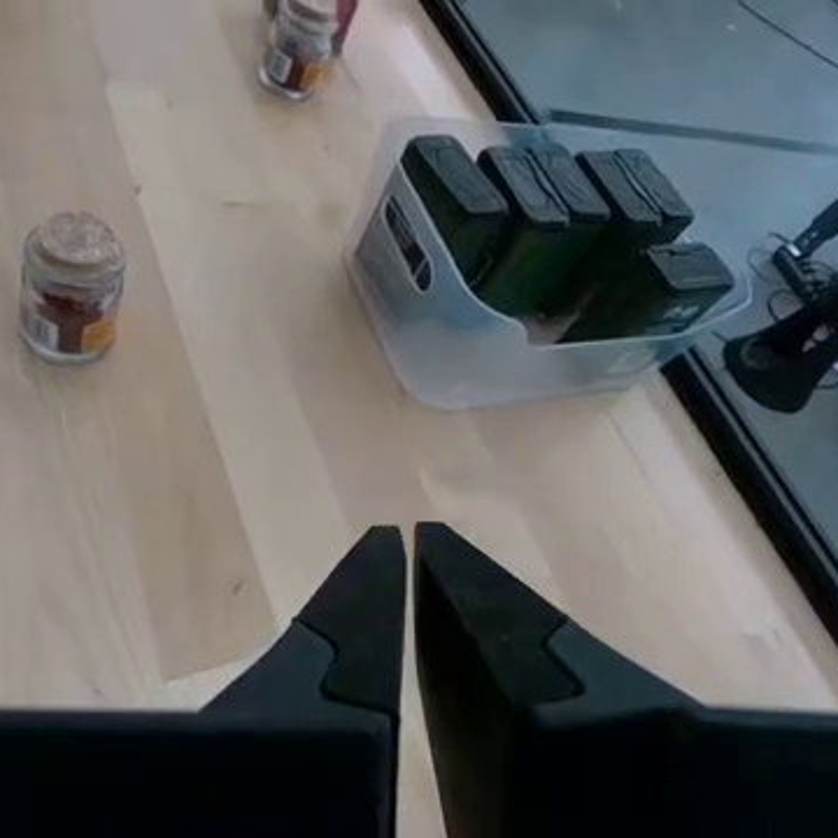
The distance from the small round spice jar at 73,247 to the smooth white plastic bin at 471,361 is 18.2 centimetres.
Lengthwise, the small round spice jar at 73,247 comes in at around 6.3 centimetres.
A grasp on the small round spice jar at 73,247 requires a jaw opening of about 3.9 centimetres.
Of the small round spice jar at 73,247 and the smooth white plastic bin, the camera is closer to the small round spice jar.
